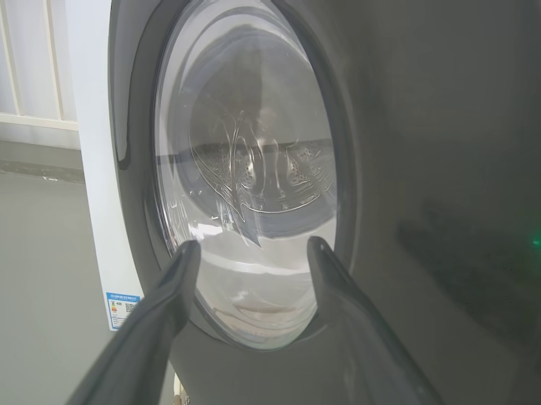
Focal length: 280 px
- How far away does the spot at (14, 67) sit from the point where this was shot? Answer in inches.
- Depth: 36.1 in.
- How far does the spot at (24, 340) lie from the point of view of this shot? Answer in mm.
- It's about 534 mm away.
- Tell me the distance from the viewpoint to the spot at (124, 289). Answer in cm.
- Estimated at 52.0 cm.
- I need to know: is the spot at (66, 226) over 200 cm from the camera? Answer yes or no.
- no
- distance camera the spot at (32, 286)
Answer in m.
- Estimated at 0.650 m.
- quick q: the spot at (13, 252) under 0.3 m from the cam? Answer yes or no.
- no
